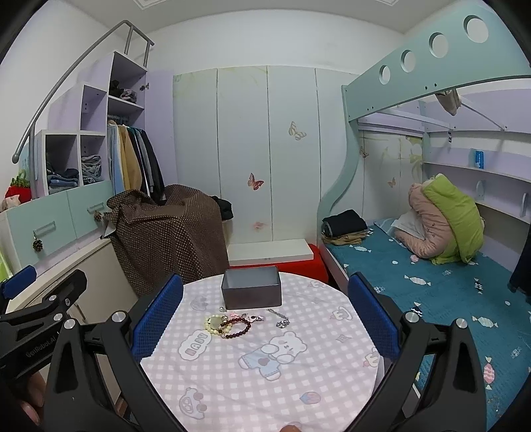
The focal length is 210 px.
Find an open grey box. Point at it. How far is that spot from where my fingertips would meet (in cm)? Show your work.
Where the fingertips would meet: at (267, 273), depth ≈ 12.9 cm
Open grey box: at (251, 292), depth ≈ 46.3 cm
Ahead = object depth − fingertip depth = 46.3 − 12.9 = 33.4 cm
Right of the fingertips ≈ -3.5 cm
Down from the fingertips ≈ 14.5 cm
Distance = √(ahead² + right² + down²) = √(33.4² + (-3.5)² + 14.5²) = 36.6 cm
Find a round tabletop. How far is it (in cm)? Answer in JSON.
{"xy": [265, 382], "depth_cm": 26.9}
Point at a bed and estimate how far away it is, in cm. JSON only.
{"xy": [431, 292], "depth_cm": 73.5}
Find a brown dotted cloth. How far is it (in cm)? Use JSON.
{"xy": [169, 233], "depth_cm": 85.3}
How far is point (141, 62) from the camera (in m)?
1.12
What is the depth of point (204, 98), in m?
1.38
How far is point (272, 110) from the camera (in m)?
1.43
